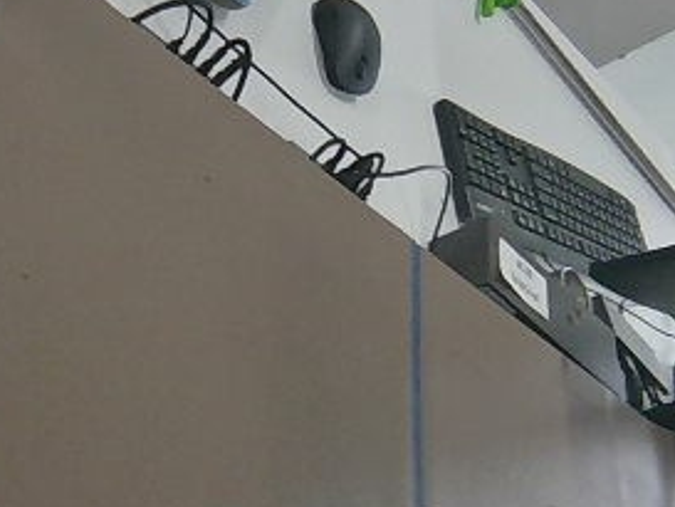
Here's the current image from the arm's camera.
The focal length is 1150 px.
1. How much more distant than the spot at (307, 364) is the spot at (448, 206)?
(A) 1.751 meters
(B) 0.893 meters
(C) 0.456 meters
C
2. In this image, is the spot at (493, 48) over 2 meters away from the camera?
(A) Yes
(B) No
B
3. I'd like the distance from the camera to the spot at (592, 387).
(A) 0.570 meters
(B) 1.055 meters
B
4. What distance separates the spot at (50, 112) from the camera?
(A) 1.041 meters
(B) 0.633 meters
B
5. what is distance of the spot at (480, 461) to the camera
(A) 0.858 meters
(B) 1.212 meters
A
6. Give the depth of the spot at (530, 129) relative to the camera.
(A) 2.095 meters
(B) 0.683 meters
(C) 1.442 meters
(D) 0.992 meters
C
